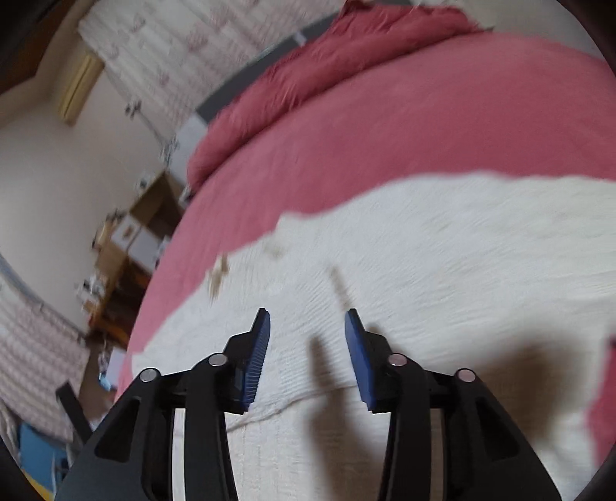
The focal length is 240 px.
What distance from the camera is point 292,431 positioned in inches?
5.09

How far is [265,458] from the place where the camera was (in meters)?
0.125

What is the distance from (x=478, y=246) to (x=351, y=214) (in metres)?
0.114

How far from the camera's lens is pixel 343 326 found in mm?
153

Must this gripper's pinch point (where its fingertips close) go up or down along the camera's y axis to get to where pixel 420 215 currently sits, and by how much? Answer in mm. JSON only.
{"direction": "up", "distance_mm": 68}

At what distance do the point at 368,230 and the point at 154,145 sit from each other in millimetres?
2313

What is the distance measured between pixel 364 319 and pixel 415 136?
0.803 feet

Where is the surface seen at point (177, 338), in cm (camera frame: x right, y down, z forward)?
(-17.8, 10.8, 27.5)

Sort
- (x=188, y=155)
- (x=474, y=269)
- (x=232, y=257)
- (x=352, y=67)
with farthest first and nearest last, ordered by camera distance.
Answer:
(x=188, y=155)
(x=352, y=67)
(x=232, y=257)
(x=474, y=269)

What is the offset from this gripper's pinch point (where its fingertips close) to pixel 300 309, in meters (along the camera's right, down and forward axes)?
(-0.008, 0.003, 0.056)

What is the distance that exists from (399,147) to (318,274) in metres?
0.198

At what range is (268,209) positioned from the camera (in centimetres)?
35.6

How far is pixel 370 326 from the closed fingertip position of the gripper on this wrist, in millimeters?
39

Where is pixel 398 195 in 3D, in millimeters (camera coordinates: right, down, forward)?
(74, -52, 181)

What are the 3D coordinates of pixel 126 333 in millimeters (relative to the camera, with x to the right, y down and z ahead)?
(-1079, 442, 1052)

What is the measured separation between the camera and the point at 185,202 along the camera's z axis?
1751mm

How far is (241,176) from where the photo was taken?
1.931 ft

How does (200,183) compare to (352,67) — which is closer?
(352,67)

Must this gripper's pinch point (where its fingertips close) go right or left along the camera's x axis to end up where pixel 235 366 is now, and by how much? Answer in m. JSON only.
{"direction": "left", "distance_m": 0.027}

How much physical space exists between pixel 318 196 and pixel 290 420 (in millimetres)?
247

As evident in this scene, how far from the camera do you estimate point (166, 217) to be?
216.9 centimetres

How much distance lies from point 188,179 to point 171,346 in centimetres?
108.5

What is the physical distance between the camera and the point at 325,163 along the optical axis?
0.343m

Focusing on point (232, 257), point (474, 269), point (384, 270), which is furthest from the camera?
point (232, 257)

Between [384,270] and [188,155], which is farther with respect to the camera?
[188,155]

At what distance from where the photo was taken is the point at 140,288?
1388 millimetres

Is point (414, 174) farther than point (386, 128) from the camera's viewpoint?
No
